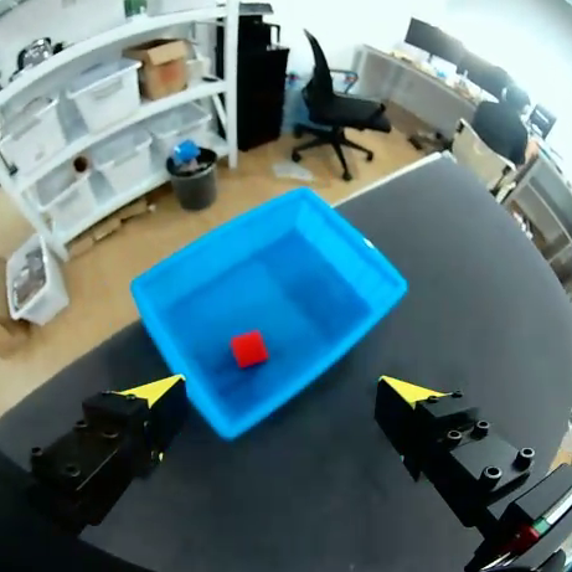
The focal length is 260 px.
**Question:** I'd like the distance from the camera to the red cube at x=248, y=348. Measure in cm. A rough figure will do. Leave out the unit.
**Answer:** 24

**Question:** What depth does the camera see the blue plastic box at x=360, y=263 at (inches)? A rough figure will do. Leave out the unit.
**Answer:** 11

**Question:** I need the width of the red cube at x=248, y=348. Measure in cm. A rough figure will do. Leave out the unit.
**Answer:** 3

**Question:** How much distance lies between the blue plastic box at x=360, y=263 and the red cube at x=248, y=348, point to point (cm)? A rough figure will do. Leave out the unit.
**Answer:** 15

